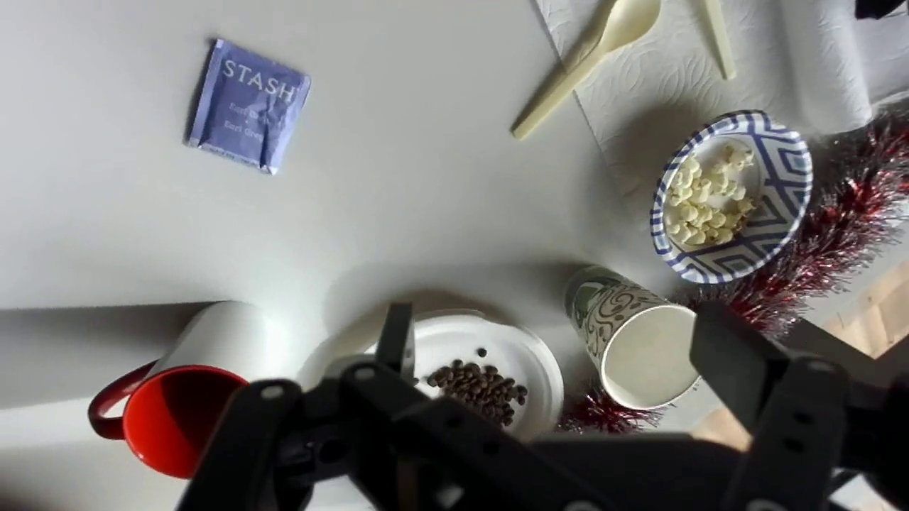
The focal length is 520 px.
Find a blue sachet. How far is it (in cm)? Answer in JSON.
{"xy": [253, 89], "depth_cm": 36.8}
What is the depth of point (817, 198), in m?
0.490
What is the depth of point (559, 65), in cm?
40.5
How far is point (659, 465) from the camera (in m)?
0.089
